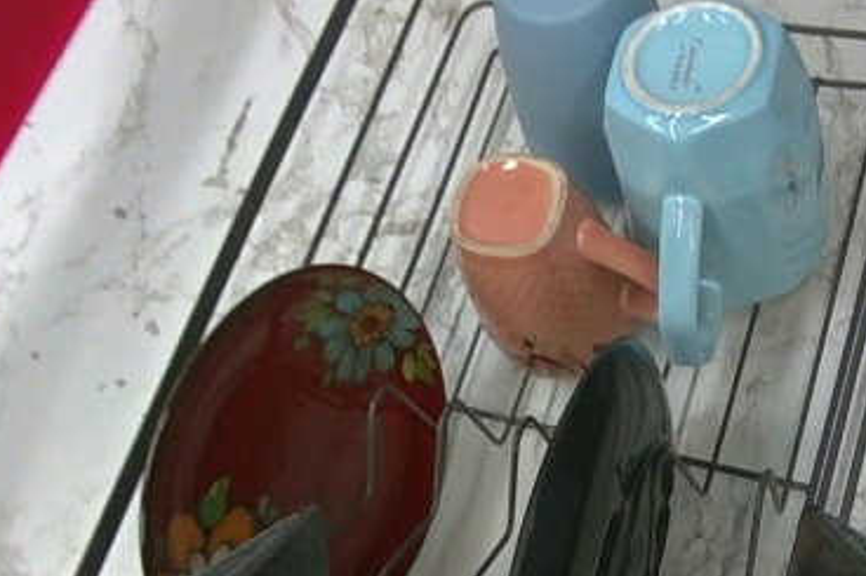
Pushing it toward the image centre, which direction does the light-blue cup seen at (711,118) go: left or right?
=> left
Is less or more of the black plate seen at (591,537) found on the photo's left half than on its right half?
=> less
If this picture were rotated 90 degrees clockwise, which of the light-blue cup or the salmon-pink mug would be further left?
=> the salmon-pink mug
Measuring how far the salmon-pink mug is from the light-blue cup, with the tape's end hooked on the light-blue cup, which way does the tape run across the photo: left or right?
=> left
